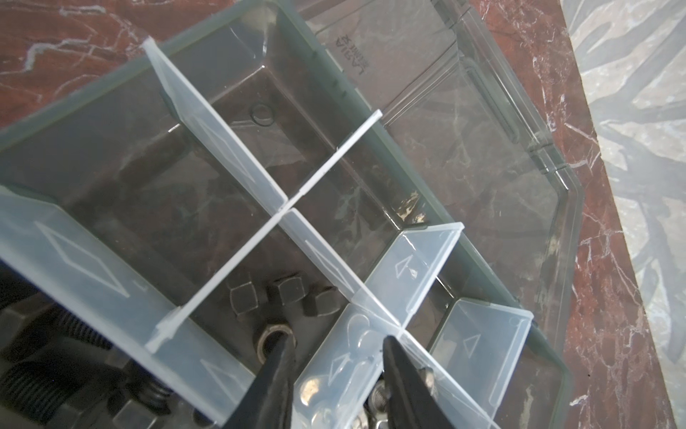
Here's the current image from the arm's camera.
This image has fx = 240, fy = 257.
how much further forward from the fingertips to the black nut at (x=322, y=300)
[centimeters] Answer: Counting only the direction the gripper points, the black nut at (x=322, y=300) is ahead of the jaw tips by 4.4 cm.
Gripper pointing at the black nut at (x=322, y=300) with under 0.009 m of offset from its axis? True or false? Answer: false
